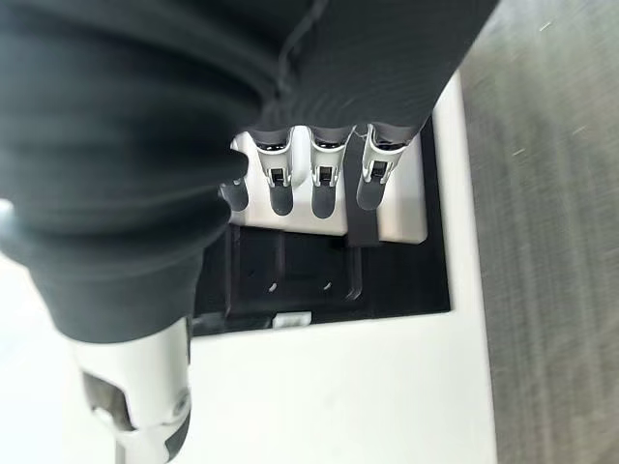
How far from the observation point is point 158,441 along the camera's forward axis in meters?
0.09

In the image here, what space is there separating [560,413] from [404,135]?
74.7 centimetres

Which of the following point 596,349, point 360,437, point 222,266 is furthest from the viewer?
point 596,349

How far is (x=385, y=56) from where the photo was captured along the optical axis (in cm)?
6.1

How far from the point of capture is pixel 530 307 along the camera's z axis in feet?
2.01

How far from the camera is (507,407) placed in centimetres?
64.5

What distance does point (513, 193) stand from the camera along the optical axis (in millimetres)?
644

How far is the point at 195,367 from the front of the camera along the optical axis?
324 mm

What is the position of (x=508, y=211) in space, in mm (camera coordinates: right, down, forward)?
(457, -83, 651)

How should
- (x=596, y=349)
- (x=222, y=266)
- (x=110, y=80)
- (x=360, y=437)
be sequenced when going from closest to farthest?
(x=110, y=80) < (x=222, y=266) < (x=360, y=437) < (x=596, y=349)

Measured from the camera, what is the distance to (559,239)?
0.57 m

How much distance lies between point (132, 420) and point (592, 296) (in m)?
0.72

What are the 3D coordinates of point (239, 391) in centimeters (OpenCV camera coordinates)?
(-6.4, 16.2, 34.5)

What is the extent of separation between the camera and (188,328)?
0.09 meters

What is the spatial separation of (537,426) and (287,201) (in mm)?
745

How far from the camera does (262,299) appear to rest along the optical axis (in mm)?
375

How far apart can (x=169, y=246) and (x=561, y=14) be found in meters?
0.87

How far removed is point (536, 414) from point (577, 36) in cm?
73.0

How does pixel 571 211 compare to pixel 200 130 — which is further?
pixel 571 211

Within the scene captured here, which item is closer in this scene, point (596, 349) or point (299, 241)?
point (299, 241)

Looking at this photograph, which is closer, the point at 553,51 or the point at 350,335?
the point at 350,335

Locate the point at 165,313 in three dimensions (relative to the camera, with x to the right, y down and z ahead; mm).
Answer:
(-28, 14, 65)

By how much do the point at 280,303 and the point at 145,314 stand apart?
0.34 m
